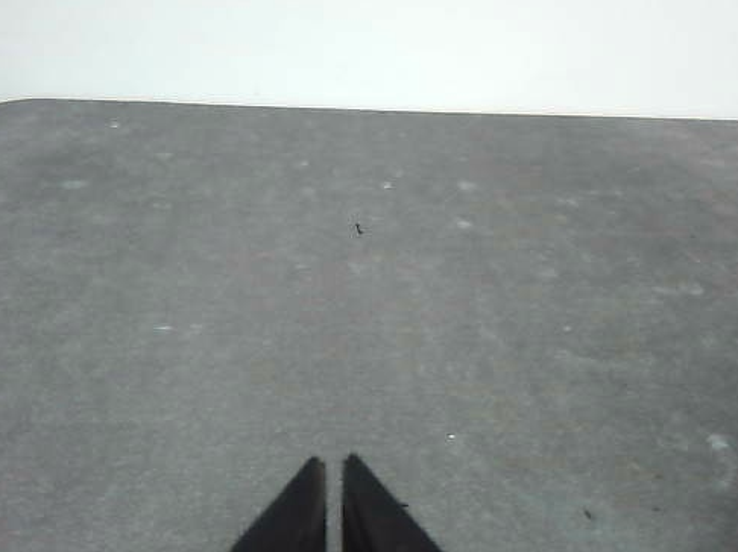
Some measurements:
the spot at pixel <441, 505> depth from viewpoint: 0.268 metres
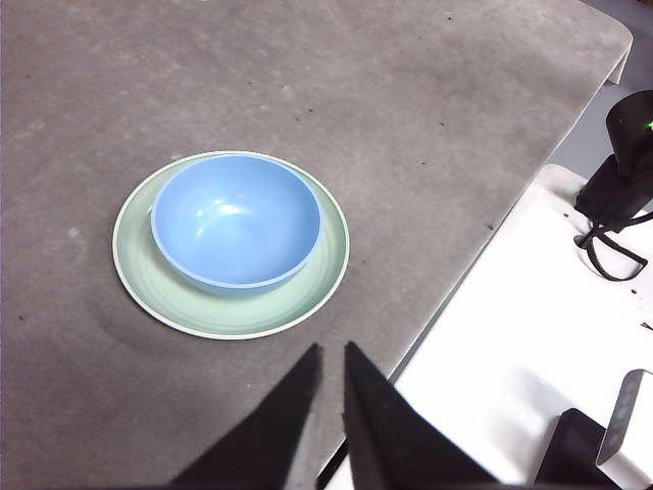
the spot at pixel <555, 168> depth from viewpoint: 0.564 metres
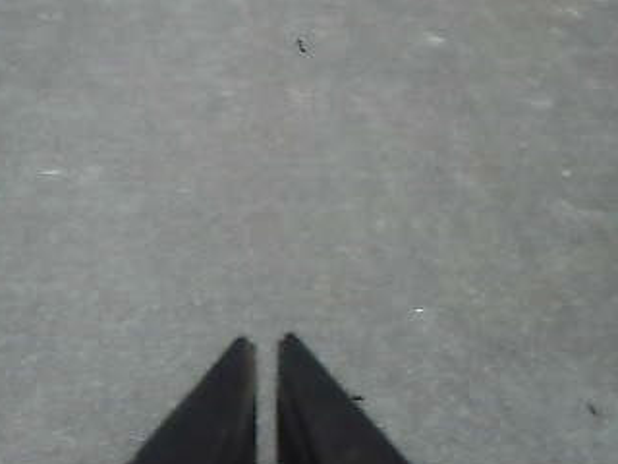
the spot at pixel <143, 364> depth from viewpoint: 0.283 metres
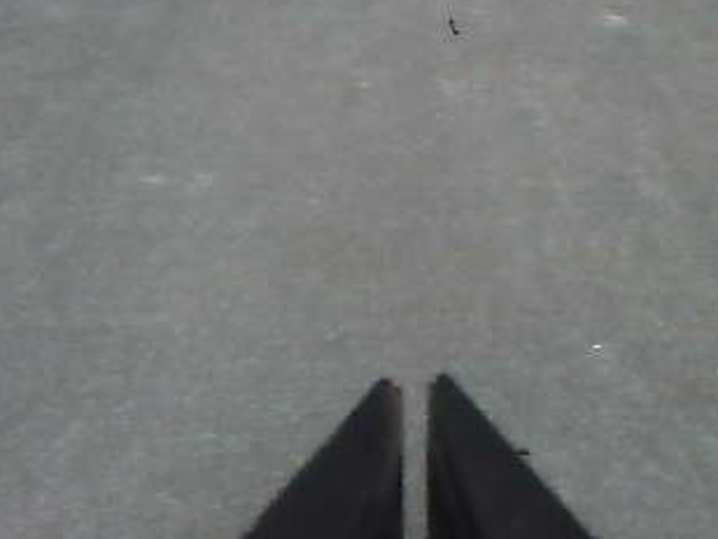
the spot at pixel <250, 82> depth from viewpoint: 0.425 metres
